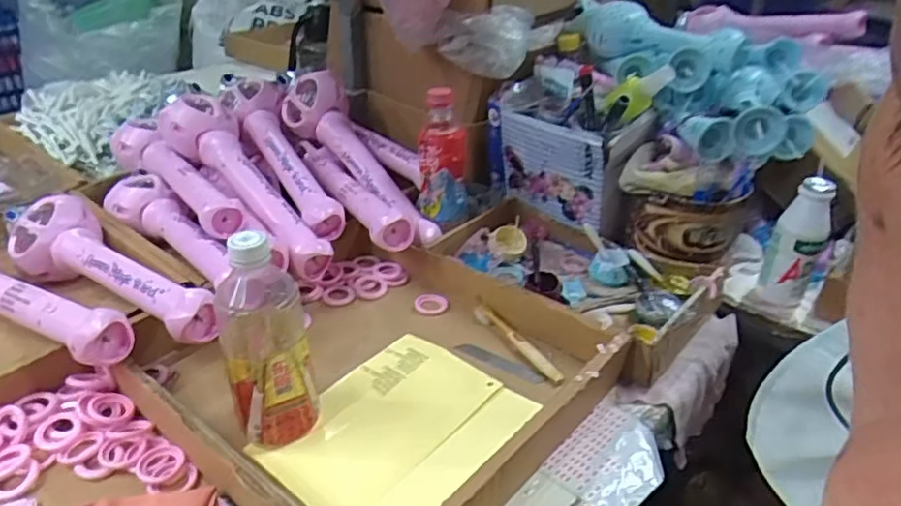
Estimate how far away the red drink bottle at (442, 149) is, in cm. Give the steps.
Opposite edges: (443, 86), (443, 228)
Actual size ~ 17.7 cm
Apparent size = 228 - 86 = 142 px
Focal length ~ 620 px
Depth = focal length * actual size / apparent size = 620 * 17.7 / 142 = 77.3 cm
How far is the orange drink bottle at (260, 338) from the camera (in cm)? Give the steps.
Opposite edges: (248, 231), (279, 447)
Actual size ~ 17.7 cm
Apparent size = sqrt((279 - 248)**2 + (447 - 231)**2) = 218 px
Depth = focal length * actual size / apparent size = 620 * 17.7 / 218 = 50.3 cm
